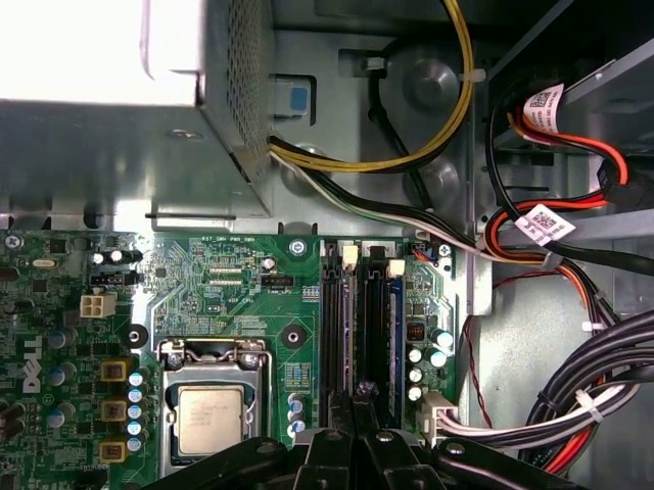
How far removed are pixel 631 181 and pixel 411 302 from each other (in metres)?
0.10

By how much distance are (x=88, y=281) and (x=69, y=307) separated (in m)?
0.01

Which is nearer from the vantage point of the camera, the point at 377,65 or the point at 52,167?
the point at 52,167

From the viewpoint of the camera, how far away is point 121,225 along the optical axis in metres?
0.20

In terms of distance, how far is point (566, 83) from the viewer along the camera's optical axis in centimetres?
14.5

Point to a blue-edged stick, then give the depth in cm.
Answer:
[393, 327], 18.1 cm

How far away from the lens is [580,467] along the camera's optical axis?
225mm

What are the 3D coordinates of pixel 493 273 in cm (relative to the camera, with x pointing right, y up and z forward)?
(9.1, -1.3, 22.0)

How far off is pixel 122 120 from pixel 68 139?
1.9 centimetres

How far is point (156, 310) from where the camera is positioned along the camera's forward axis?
0.19 metres

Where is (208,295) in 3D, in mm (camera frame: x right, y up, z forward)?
(-57, -22, 196)

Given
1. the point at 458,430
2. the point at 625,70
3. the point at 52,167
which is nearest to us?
the point at 52,167

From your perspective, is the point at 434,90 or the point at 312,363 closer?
the point at 312,363

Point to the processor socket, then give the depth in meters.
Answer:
[212, 419], 0.188 meters

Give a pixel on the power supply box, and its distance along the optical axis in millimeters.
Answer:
[134, 102], 56 millimeters

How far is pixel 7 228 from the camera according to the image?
0.643 ft

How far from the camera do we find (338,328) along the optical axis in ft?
0.64

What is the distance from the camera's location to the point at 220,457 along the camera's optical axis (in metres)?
0.10

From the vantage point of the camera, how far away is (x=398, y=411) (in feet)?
0.61

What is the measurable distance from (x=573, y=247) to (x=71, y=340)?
0.716 ft
